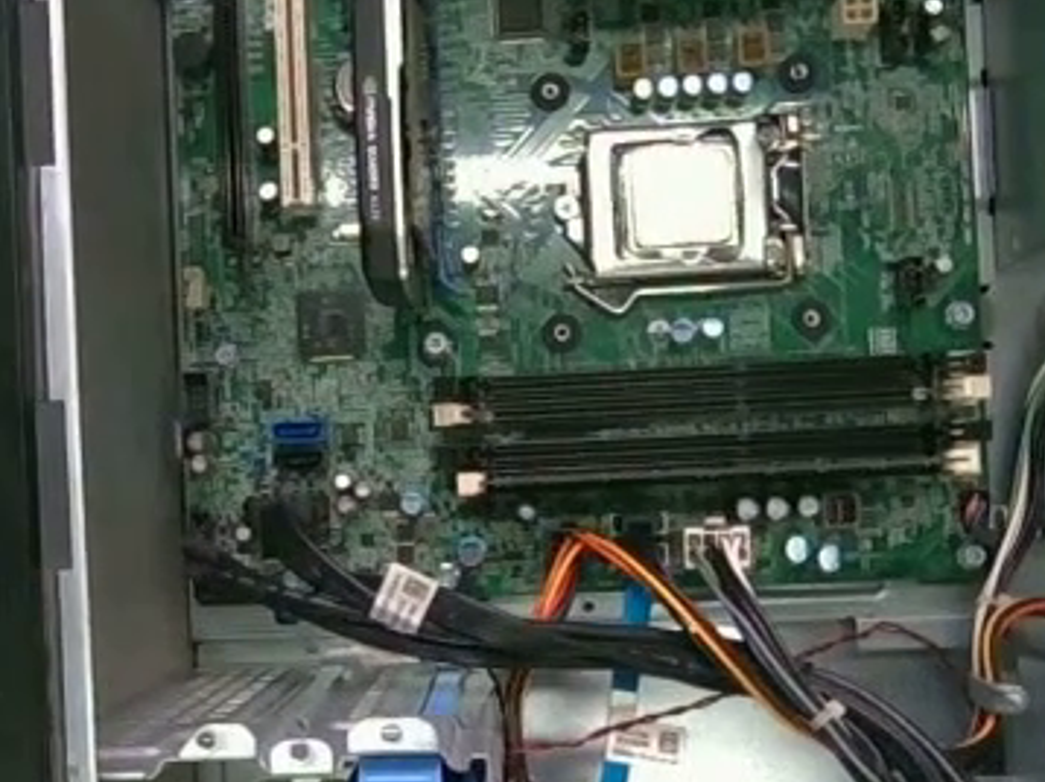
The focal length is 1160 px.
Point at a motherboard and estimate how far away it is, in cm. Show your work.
Pixel: (573, 147)
Opposite edges: (175, 214), (969, 193)
Size in pixels = √((969 - 175)² + (214 - 193)²) = 794 px
Real size ≈ 24.4 cm
Depth = focal length · real size / size in pixels = 1160 · 24.4 / 794 = 35.6 cm
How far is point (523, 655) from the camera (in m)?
0.299
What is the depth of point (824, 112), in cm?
35.0
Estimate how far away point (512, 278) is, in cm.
36.0
